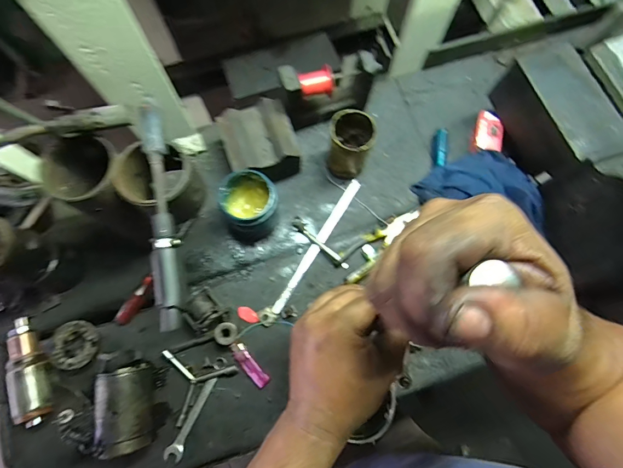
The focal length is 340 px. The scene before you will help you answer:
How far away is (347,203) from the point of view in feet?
2.083

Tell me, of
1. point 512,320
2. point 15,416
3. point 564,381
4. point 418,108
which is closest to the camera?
point 512,320

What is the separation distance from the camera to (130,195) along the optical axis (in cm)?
39.2

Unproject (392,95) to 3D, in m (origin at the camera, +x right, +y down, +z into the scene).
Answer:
(0.167, -0.288, 0.697)

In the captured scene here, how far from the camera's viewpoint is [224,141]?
575mm

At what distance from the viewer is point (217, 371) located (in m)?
0.562

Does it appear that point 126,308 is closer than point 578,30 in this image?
Yes

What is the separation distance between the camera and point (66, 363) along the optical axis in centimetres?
53.6

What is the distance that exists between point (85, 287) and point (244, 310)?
28.4 cm

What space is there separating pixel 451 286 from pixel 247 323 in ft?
1.645

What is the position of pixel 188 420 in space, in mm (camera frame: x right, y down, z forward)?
(-198, 298, 540)

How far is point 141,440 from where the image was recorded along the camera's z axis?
497 mm

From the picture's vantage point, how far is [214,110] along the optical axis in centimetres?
170.6

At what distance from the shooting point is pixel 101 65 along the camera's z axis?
59.0cm

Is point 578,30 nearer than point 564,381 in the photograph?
No

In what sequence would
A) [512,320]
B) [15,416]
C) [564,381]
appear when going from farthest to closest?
[15,416] → [564,381] → [512,320]

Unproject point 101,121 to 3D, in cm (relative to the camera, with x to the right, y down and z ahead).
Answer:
(-24.6, -13.1, 39.4)

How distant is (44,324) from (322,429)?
55.7cm

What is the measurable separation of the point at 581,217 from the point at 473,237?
487 millimetres

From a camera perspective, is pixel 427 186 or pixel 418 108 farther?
pixel 418 108

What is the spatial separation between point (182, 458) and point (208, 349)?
165 millimetres

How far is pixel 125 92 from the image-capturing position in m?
0.652

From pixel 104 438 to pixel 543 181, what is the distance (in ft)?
2.598
